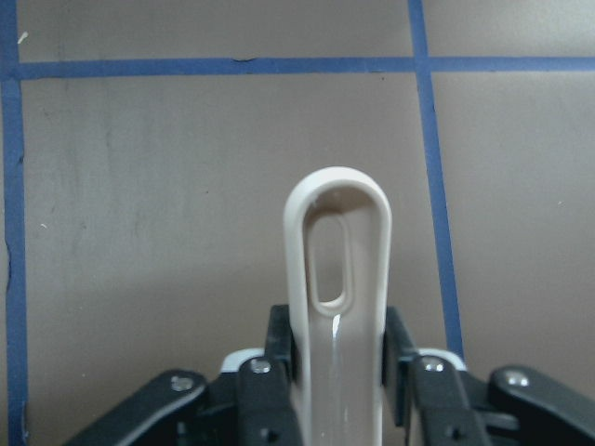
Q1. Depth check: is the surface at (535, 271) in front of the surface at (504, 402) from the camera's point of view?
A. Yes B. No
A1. B

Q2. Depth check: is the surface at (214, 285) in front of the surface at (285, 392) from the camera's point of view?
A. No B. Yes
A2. A

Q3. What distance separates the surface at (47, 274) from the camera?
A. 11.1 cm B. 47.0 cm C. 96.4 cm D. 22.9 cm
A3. D

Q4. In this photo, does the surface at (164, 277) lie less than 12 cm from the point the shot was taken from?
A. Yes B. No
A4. B

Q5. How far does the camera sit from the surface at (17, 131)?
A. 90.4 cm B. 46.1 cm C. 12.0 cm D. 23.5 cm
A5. D

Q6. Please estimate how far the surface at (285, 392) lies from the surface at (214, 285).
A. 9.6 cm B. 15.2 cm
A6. B

